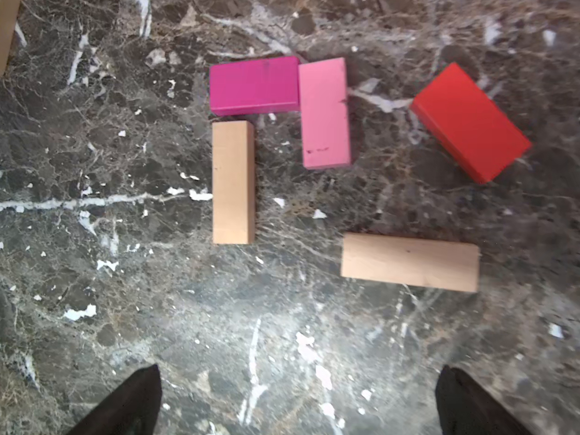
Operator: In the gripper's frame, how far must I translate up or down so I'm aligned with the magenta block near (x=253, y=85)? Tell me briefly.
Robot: The gripper should go 6.3 centimetres up.
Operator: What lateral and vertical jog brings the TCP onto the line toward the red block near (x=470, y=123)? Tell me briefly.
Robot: 9.7 centimetres right and 4.8 centimetres up should do it.
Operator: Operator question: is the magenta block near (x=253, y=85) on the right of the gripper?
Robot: no
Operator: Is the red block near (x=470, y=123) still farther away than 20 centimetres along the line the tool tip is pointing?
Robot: no
